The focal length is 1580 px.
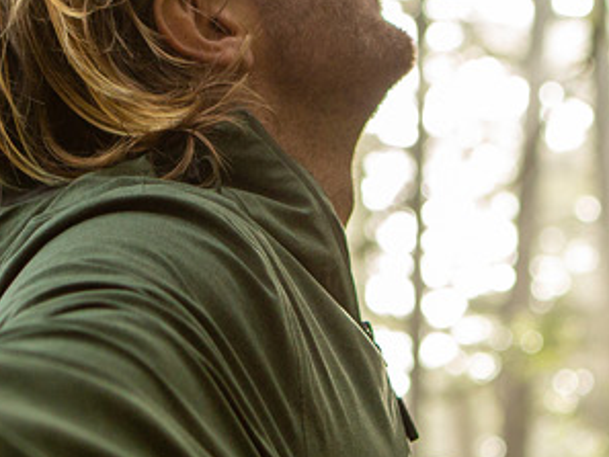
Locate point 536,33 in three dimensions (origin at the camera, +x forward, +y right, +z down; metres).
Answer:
(27.67, 4.03, -3.40)

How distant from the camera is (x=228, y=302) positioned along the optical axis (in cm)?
130

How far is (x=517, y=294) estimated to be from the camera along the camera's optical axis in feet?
92.1

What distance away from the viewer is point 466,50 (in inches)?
1109

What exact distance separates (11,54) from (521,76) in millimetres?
26761

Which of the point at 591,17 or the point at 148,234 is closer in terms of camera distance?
the point at 148,234

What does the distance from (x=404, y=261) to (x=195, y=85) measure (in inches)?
878

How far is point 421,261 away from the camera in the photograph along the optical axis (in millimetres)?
22892

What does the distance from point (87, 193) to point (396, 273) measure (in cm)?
2363

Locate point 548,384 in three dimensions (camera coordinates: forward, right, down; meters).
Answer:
(26.73, 4.07, 2.60)

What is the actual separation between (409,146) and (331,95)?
22.3 meters

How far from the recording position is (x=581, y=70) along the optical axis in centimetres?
1469

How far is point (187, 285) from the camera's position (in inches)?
49.3

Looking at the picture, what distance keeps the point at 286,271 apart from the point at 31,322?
0.55m

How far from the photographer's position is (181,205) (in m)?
1.40

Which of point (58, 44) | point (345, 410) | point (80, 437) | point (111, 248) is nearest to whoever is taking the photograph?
point (80, 437)

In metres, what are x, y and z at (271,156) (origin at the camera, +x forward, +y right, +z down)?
(1.83, -0.04, -0.08)

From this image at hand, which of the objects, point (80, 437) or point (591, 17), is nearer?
point (80, 437)

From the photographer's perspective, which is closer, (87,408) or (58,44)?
(87,408)

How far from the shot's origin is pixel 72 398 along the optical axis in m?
0.99

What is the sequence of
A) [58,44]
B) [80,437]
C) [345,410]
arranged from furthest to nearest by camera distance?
[58,44] > [345,410] > [80,437]

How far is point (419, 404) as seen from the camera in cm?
2219

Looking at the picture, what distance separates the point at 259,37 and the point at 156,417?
112cm
